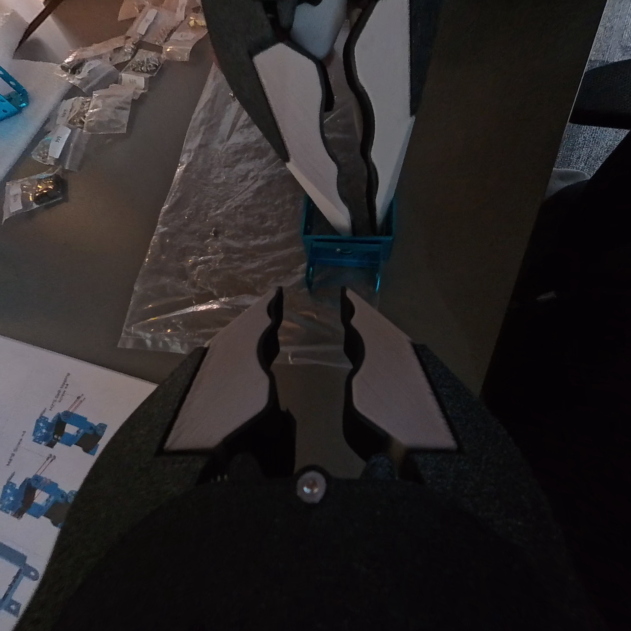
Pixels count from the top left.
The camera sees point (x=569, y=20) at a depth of 21 cm.
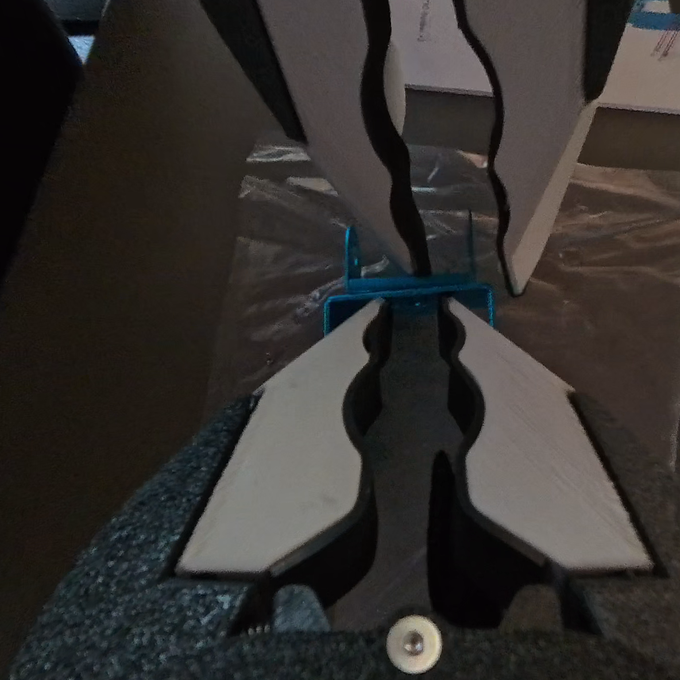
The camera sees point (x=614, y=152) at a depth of 16 cm.
